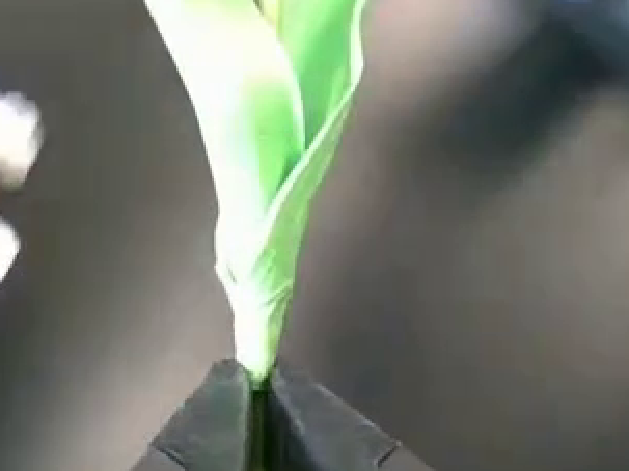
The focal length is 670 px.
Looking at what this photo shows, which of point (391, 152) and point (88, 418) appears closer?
point (88, 418)

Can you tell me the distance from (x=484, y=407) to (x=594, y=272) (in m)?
0.11

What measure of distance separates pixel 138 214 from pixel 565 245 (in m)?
0.22

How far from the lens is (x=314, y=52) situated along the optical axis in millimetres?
105

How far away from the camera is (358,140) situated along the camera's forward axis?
0.32 metres

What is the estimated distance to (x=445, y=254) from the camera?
0.31 m

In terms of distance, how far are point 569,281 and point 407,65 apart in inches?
5.21

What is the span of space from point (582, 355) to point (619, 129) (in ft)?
0.54

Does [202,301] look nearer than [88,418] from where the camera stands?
No

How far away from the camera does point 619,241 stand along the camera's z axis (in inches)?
14.85

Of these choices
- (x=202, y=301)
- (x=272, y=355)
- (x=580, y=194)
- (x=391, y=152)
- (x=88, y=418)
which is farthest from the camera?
(x=580, y=194)

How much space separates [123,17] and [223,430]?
0.25 metres

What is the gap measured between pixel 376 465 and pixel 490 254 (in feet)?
0.87

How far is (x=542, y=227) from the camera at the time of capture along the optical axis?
35.2 cm

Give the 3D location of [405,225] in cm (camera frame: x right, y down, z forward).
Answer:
(3.8, -0.4, 30.7)

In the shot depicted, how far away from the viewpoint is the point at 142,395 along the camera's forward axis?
8.37 inches

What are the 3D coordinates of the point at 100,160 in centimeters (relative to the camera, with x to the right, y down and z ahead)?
(-8.0, -2.8, 24.6)

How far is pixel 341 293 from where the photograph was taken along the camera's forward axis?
0.894ft

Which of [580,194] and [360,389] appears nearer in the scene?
[360,389]

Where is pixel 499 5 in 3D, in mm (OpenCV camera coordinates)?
(105, -134, 427)

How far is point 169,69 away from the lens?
11.17 inches

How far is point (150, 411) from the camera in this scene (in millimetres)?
211

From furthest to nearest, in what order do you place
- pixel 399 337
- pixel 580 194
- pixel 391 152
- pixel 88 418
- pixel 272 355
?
pixel 580 194, pixel 391 152, pixel 399 337, pixel 88 418, pixel 272 355
